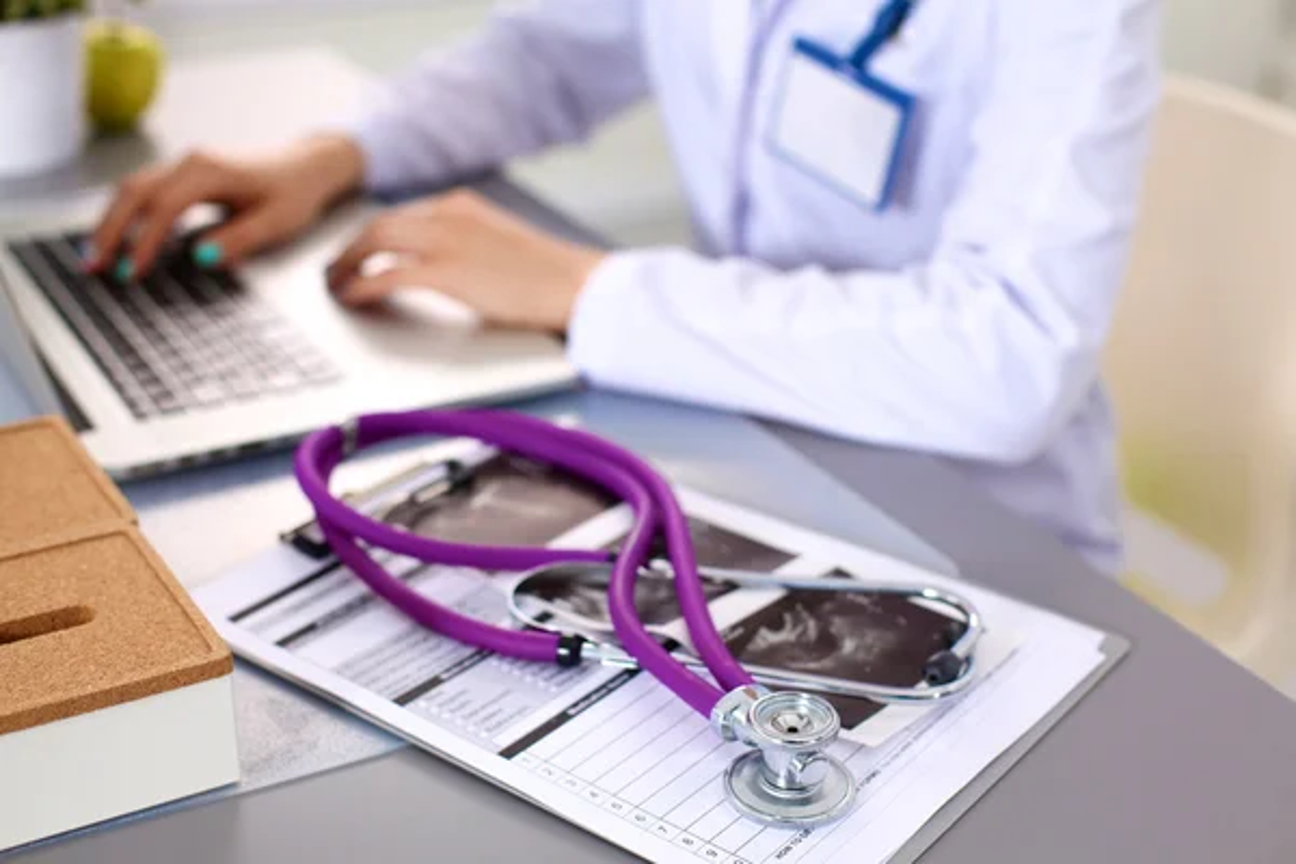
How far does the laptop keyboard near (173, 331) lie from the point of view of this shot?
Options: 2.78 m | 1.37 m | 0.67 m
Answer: 1.37 m
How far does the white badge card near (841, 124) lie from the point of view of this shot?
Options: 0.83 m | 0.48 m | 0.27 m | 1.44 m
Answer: 1.44 m
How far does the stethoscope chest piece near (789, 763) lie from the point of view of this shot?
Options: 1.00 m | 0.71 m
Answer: 1.00 m
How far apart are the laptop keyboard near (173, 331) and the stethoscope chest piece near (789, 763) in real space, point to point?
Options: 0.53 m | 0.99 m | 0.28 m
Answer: 0.53 m
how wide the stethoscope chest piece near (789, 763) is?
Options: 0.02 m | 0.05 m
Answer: 0.05 m
